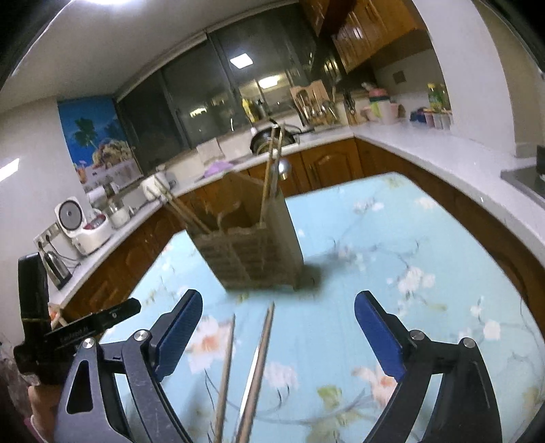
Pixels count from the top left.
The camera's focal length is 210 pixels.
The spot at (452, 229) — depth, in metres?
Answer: I'd estimate 0.267 m.
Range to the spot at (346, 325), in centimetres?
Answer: Somewhere near 22.3 cm.
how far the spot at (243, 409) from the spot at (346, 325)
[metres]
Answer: Just about 0.156 m.
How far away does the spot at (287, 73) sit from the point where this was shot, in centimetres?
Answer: I'd estimate 149.7 cm.
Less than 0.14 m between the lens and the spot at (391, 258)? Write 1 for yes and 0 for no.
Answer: 0
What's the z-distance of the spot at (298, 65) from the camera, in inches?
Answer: The depth is 56.9 in.
